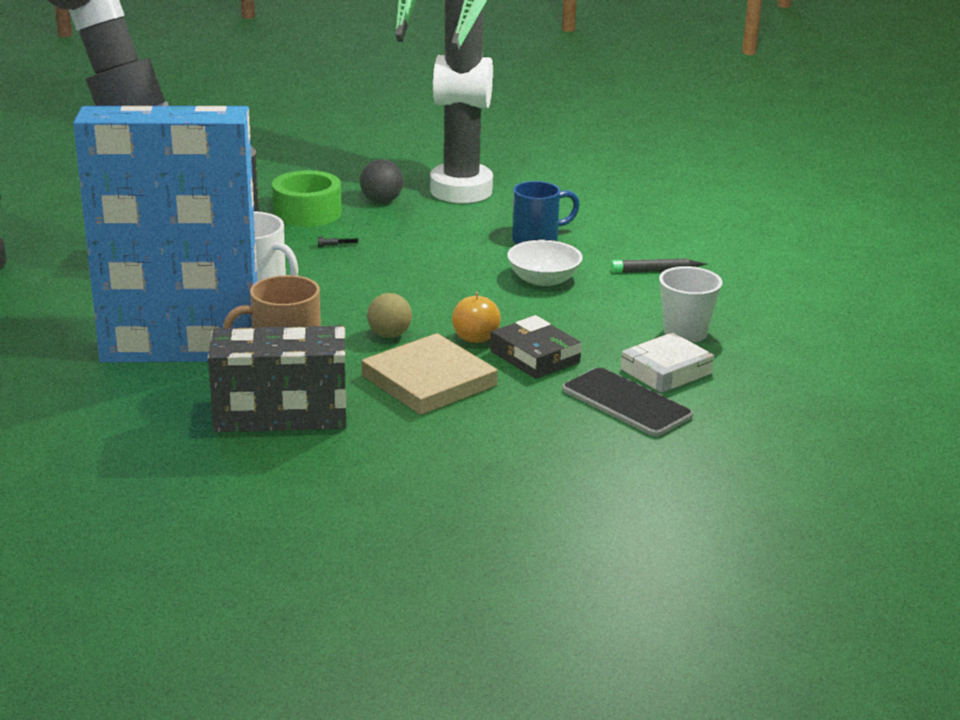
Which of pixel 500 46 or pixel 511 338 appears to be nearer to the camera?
pixel 511 338

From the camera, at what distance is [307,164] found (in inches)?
96.76

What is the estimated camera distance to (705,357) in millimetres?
1854

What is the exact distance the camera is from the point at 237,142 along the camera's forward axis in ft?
5.698

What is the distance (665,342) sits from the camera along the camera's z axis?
188.6 centimetres

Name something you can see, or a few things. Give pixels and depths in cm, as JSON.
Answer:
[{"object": "box", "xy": [166, 226], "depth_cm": 178.1}]

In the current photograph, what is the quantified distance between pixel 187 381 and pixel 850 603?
2.694 feet

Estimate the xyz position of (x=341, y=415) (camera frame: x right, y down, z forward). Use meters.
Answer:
(-0.158, 0.063, 1.729)

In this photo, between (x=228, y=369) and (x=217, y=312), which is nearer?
(x=228, y=369)

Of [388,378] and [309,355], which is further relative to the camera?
[388,378]

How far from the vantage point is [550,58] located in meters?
2.984

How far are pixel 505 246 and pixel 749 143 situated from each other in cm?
61.5

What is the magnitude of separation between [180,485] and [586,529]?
0.437 m

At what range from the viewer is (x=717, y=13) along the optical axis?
3.294 m

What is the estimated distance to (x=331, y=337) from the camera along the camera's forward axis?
172.7 cm

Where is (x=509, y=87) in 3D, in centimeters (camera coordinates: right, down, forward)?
(5.5, -50.6, 282.2)

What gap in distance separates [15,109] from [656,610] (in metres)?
1.691

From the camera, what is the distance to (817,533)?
1.576 meters
